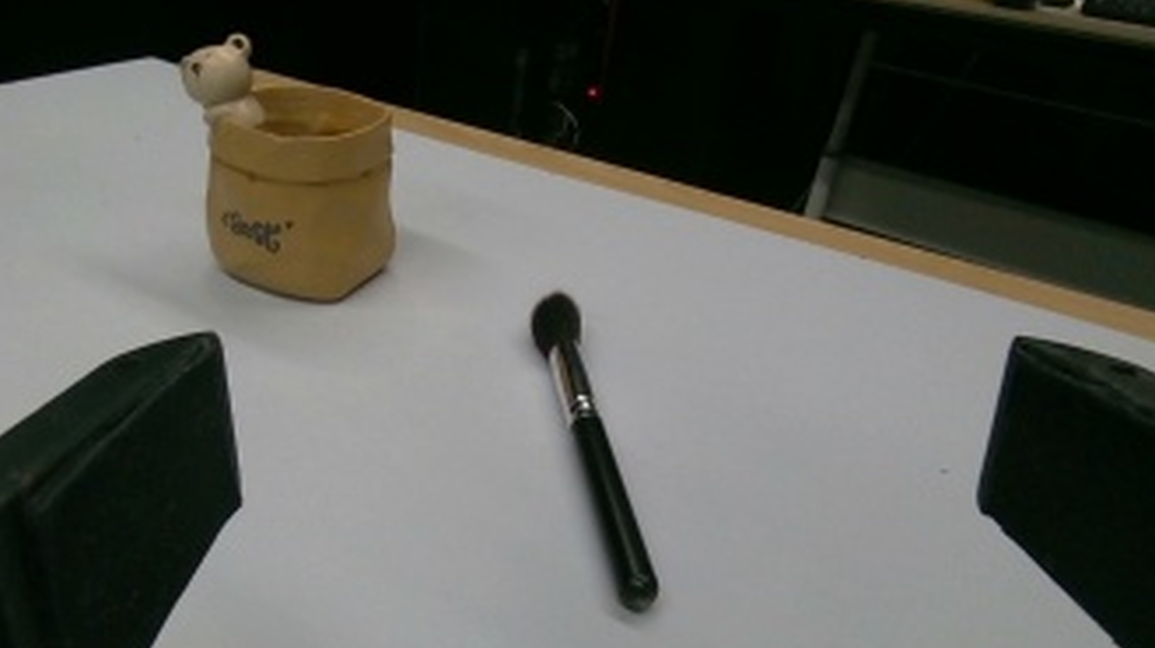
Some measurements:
Not the length, the width: how wide is the small tan pot at (299, 169) in mm? No need to be exact. Digits only.
Answer: 76
What's the length of the vector from the small tan pot at (299, 169) to the black-handled makeup brush at (558, 313) in mm? No need to be exact. Digits only.
Answer: 120
